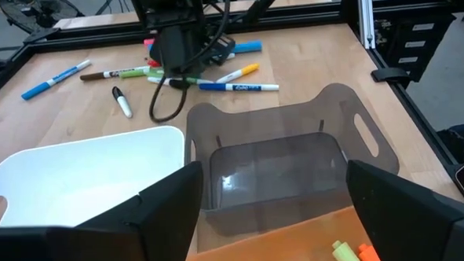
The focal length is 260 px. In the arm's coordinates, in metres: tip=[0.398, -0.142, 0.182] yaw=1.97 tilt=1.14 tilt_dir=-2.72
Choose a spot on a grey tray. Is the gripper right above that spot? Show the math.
Grey tray: pixel (271, 158)
Spot straight below the gripper: below the image
Error right in the image ≈ 0.011 m
Error up in the image ≈ 0.144 m
Image right, in the arm's axes = (cos(yaw), sin(yaw)) = (cos(1.97), sin(1.97)) = (-0.389, 0.921)
Image up, in the arm's axes = (-sin(yaw), cos(yaw)) = (-0.921, -0.389)
Move = error right · image right + error up · image up = 0.011 · (-0.389, 0.921) + 0.144 · (-0.921, -0.389) = (-0.137, -0.046) m
Target = tip + move = (0.398, -0.142) + (-0.137, -0.046) = (0.261, -0.188) m
Distance to move = √((-0.137)² + (-0.046)²) = 0.145 m
Lined up (within 0.02 m)? 0.145 ≥ 0.02, so no
